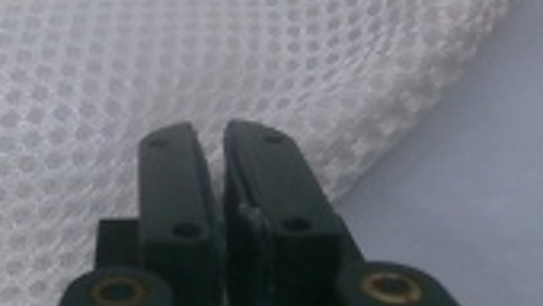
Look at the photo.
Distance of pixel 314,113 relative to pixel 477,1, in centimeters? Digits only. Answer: 4.0
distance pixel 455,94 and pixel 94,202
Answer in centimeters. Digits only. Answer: 8.4
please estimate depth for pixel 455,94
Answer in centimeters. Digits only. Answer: 15.1
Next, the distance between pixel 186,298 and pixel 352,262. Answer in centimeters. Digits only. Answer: 1.8
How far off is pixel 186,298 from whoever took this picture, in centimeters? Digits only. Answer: 7.4
